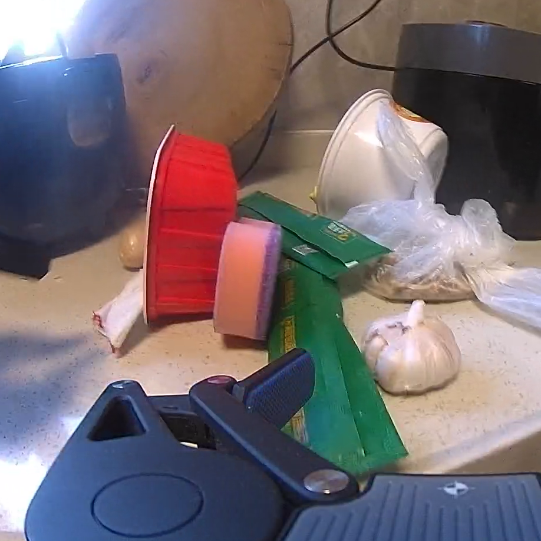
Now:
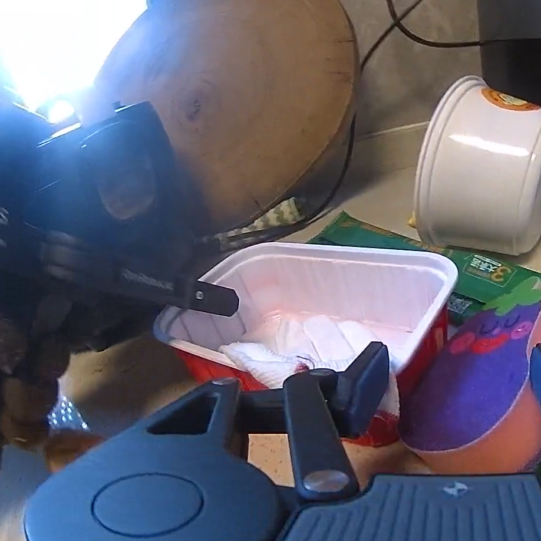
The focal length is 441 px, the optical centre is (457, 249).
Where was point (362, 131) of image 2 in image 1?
[278, 128]
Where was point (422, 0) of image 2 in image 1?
[356, 23]
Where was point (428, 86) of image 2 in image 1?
[343, 99]
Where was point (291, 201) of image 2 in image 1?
hidden
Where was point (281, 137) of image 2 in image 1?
[213, 115]
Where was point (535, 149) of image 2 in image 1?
[419, 152]
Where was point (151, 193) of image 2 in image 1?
[105, 133]
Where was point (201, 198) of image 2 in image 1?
[133, 154]
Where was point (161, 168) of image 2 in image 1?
[116, 114]
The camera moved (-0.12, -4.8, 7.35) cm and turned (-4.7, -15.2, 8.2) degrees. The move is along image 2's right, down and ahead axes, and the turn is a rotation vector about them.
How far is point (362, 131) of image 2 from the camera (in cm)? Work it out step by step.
In image 1: (278, 128)
Lens distortion: too large to triangulate
Estimated depth ≈ 60.0 cm
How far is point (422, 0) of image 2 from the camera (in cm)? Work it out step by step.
In image 1: (356, 23)
Lens distortion: too large to triangulate
Estimated depth ≈ 55.1 cm
